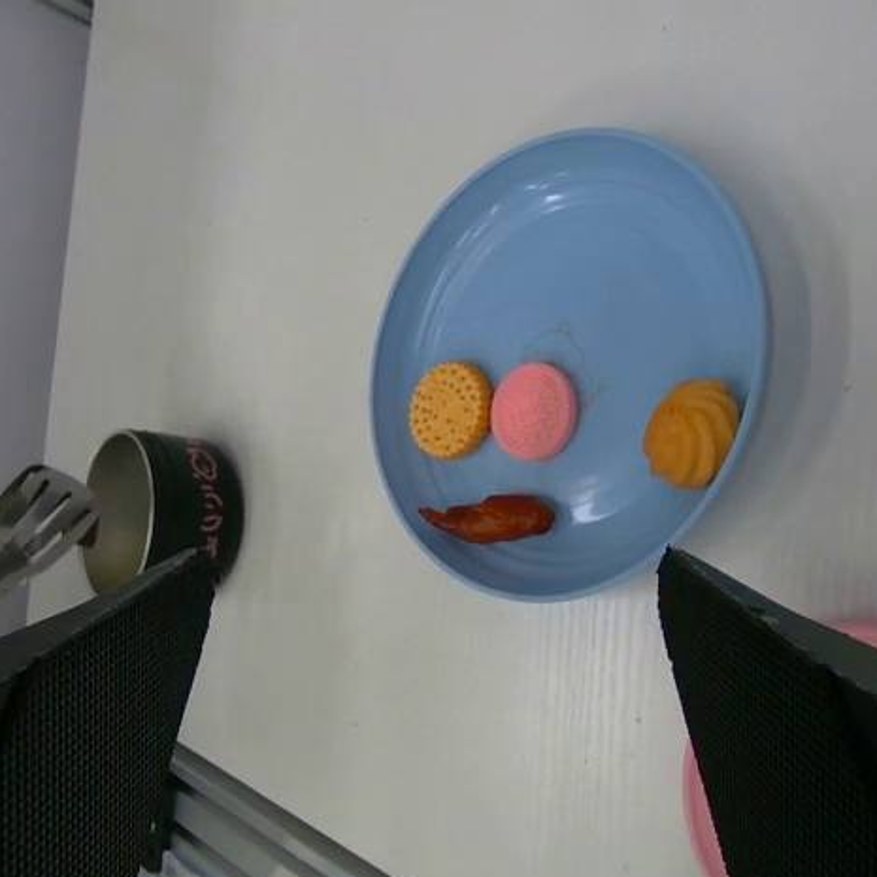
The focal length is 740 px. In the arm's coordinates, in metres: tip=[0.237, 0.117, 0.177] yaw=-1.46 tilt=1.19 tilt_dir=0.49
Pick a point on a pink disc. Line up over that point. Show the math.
Pink disc: pixel (534, 406)
Going straight down, the gripper lands at: (744, 570)
Offset right in the image ≈ -0.082 m
Offset up in the image ≈ 0.073 m
Image right, in the arm's axes = (cos(yaw), sin(yaw)) = (cos(-1.46), sin(-1.46)) = (0.111, -0.994)
Image up, in the arm's axes = (-sin(yaw), cos(yaw)) = (0.994, 0.111)
Move = offset right · image right + offset up · image up = -0.082 · (0.111, -0.994) + 0.073 · (0.994, 0.111) = (0.063, 0.090) m
Target = tip + move = (0.237, 0.117) + (0.063, 0.090) = (0.300, 0.207) m
Length of the move = √(0.063² + 0.090²) = 0.110 m
Already lined up (within 0.02 m)? 0.110 ≥ 0.02, so no
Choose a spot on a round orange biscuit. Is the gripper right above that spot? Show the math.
Round orange biscuit: pixel (451, 400)
Going straight down, the gripper lands at: (744, 570)
Offset right in the image ≈ -0.128 m
Offset up in the image ≈ 0.082 m
Image right, in the arm's axes = (cos(yaw), sin(yaw)) = (cos(-1.46), sin(-1.46)) = (0.111, -0.994)
Image up, in the arm's axes = (-sin(yaw), cos(yaw)) = (0.994, 0.111)
Move = offset right · image right + offset up · image up = -0.128 · (0.111, -0.994) + 0.082 · (0.994, 0.111) = (0.067, 0.136) m
Target = tip + move = (0.237, 0.117) + (0.067, 0.136) = (0.304, 0.253) m
Length of the move = √(0.067² + 0.136²) = 0.152 m
Lined up (within 0.02 m)? 0.152 ≥ 0.02, so no
